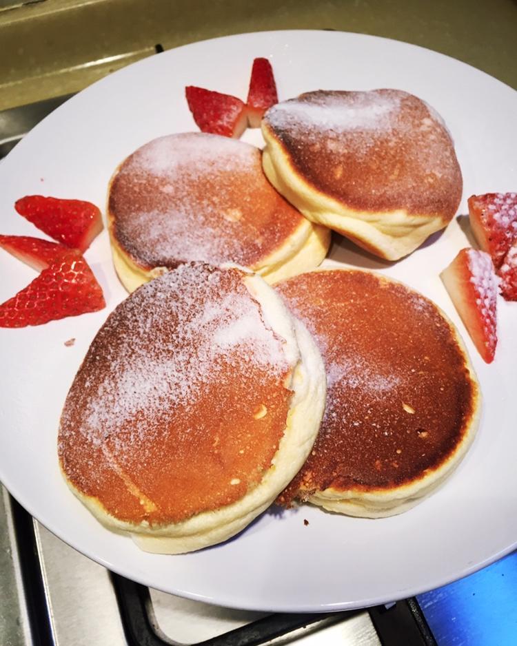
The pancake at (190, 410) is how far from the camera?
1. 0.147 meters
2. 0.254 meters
2
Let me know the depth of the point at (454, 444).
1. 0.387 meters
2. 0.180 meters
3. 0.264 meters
3
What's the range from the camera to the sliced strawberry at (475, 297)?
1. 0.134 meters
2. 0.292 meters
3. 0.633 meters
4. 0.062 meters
2
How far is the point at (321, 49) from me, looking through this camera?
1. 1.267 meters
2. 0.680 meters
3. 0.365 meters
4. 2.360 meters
3
